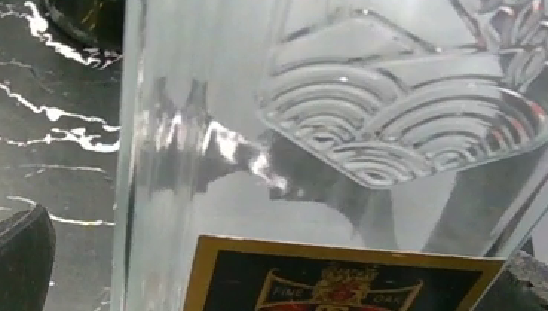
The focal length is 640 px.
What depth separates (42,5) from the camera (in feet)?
1.14

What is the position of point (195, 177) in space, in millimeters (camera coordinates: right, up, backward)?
(-9, -3, -76)

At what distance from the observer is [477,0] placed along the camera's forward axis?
2.39 inches

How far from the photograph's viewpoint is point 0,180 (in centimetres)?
29.4

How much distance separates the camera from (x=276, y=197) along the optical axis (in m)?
0.08

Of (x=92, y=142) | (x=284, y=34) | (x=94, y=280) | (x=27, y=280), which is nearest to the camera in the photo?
(x=284, y=34)

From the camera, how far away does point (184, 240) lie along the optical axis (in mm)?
83

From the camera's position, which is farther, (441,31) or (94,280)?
(94,280)

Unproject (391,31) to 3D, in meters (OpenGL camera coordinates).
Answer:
(0.011, 0.012, -0.062)

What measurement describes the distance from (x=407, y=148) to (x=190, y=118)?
0.02 metres

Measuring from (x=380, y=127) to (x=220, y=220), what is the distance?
0.077ft

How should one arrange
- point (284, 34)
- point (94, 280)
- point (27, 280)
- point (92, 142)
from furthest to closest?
point (92, 142), point (94, 280), point (27, 280), point (284, 34)

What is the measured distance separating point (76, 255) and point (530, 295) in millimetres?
233

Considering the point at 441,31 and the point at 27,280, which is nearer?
the point at 441,31

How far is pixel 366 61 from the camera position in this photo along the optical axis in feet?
0.21

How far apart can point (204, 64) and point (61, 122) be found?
0.904 feet

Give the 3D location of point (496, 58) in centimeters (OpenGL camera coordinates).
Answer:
(2.2, 1.0, -6.5)

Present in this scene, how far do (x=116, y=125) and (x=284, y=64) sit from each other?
0.930 ft

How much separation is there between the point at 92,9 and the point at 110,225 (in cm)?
11.0

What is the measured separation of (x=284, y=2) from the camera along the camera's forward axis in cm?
6.0

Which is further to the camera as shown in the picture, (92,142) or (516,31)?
(92,142)

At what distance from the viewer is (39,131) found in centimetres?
31.4

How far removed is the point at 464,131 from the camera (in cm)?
7.2
